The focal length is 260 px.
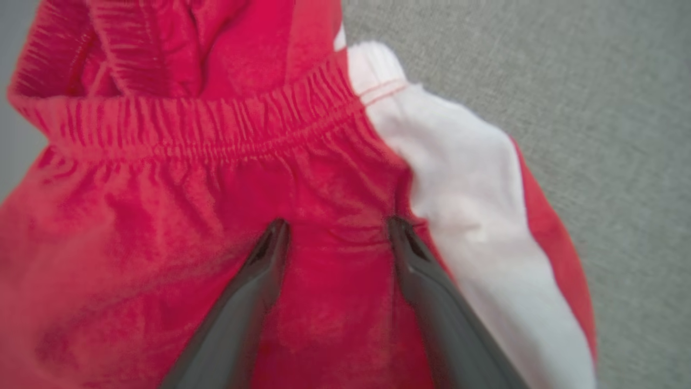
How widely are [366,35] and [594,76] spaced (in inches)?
3.19

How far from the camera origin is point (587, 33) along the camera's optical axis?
0.090 meters

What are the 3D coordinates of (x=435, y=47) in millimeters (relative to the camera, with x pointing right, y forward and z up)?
(31, 90, 55)

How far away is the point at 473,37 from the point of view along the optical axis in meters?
0.090

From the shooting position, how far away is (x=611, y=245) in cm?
8.6

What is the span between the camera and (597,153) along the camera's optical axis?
8.7cm

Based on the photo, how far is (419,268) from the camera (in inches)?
3.08

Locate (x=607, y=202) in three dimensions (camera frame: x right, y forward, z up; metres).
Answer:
(0.088, 0.087, 0.001)

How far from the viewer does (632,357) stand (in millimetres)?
85

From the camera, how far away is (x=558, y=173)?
8.7 centimetres

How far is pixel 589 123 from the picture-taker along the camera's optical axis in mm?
88

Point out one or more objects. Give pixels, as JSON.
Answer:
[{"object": "gathered waistband", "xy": [205, 129]}]

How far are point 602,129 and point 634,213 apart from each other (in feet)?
0.101

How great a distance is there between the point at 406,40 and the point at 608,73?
73 mm

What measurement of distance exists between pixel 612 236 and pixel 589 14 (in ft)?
0.263
